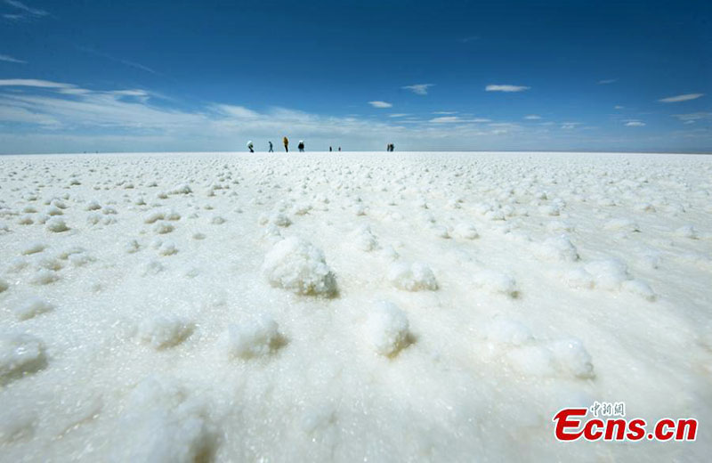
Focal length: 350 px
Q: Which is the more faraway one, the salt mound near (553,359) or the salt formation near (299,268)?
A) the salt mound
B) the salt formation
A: B)
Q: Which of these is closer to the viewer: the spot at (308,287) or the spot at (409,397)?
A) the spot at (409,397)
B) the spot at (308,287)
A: A)
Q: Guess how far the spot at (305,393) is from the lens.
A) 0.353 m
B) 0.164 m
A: A)
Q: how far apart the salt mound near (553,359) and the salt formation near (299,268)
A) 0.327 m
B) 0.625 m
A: A)
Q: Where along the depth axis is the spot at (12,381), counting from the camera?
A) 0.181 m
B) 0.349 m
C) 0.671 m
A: B)
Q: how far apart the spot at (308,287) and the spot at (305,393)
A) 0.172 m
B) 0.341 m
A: A)
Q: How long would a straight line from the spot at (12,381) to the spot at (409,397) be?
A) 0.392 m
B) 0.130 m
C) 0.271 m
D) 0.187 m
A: A)
